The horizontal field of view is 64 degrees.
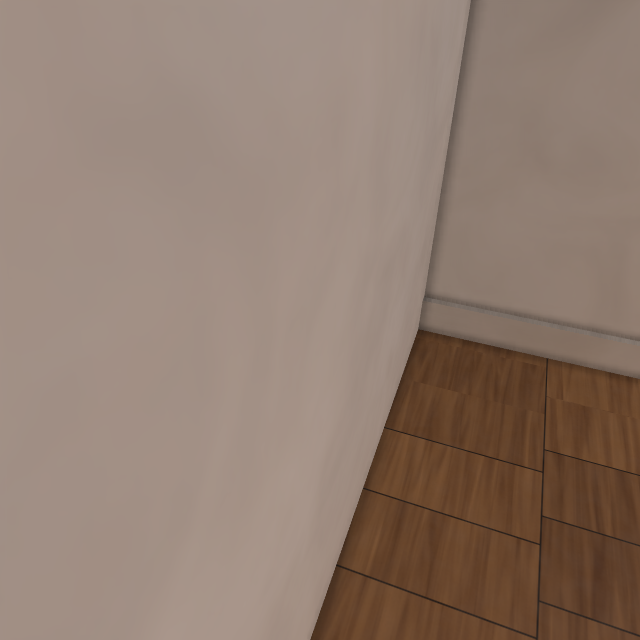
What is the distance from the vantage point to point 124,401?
280mm

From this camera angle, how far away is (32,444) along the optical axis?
22.4 centimetres

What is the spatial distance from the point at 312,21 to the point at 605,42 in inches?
45.34

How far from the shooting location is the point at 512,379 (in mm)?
1688

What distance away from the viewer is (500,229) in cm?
158.7

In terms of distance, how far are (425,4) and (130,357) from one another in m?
0.76

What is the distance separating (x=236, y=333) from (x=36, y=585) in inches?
8.06

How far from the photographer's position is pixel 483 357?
5.809 ft

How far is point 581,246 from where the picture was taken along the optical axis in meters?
1.53

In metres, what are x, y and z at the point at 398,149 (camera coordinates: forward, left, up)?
(0.832, -0.127, 0.276)

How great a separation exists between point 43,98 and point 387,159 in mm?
635

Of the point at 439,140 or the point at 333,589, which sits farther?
the point at 439,140

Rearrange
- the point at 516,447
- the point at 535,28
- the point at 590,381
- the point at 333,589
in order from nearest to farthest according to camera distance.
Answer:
the point at 333,589
the point at 535,28
the point at 516,447
the point at 590,381

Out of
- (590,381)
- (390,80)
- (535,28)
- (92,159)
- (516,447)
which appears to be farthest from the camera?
(590,381)

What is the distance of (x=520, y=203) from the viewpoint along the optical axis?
59.80 inches

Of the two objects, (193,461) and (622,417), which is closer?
(193,461)

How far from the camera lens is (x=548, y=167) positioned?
1.43 m

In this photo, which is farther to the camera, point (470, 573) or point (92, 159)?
point (470, 573)

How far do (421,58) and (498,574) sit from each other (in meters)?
1.11

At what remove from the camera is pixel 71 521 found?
26.0 centimetres

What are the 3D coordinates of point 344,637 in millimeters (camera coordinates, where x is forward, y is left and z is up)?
(1088, -52, -673)

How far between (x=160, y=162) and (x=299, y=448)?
46.5cm

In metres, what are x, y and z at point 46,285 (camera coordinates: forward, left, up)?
(0.212, 0.113, 0.014)
